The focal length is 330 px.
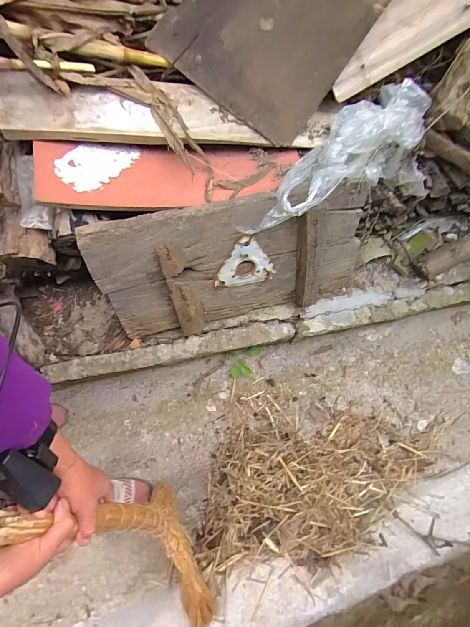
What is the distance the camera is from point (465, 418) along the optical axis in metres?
1.013

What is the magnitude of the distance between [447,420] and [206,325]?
798 mm

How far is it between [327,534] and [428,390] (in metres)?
0.540

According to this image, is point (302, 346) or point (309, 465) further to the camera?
point (302, 346)

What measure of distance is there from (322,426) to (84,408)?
735 mm

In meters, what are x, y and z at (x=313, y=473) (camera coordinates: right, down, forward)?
(0.208, 0.422, 0.862)

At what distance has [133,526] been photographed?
55.6 centimetres

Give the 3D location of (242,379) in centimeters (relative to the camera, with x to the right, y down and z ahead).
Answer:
(2.3, 21.2, 104.9)

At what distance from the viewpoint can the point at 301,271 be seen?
0.892m

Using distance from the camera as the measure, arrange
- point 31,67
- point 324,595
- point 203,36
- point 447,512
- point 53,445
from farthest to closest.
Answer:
1. point 447,512
2. point 324,595
3. point 203,36
4. point 31,67
5. point 53,445

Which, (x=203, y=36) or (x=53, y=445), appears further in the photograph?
(x=203, y=36)

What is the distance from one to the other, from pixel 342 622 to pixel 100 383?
2.886ft

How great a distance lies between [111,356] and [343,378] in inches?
28.33

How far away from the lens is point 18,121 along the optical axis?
0.645m

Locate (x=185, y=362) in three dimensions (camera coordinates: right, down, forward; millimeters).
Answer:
(-159, 158, 1061)

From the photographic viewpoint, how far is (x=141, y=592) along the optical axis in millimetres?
838

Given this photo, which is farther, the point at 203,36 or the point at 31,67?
the point at 203,36

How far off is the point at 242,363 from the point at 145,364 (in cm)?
31.5

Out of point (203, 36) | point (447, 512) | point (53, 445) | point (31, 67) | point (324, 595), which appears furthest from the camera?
point (447, 512)

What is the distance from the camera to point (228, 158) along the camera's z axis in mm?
789

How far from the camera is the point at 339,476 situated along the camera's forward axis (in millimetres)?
877

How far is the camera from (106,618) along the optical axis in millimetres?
819

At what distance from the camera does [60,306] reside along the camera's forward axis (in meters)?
0.964
